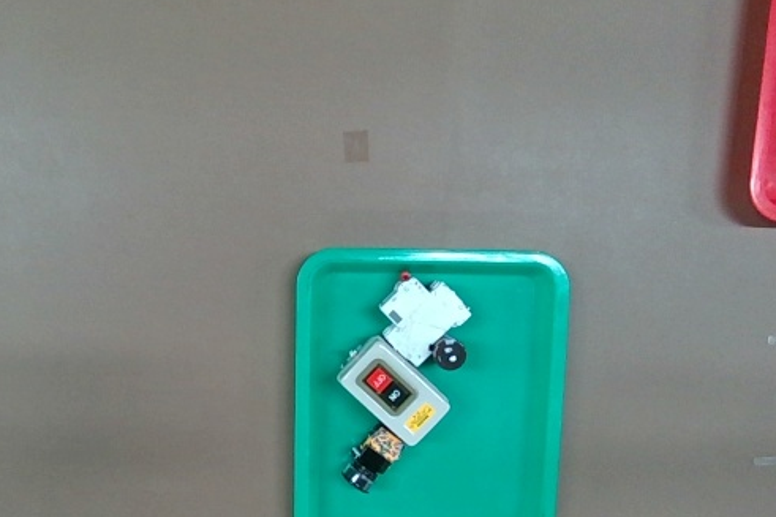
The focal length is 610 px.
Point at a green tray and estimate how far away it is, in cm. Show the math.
Position in the image: (474, 489)
Edges: (296, 410), (562, 414)
Span in the image = √((562 − 296)² + (414 − 410)²) = 266 px
True span ≈ 26.2 cm
Depth = focal length × true span / span in the image = 610 × 26.2 / 266 = 60.1 cm
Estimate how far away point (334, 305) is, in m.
0.609
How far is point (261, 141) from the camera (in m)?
0.594
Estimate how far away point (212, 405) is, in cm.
62.7
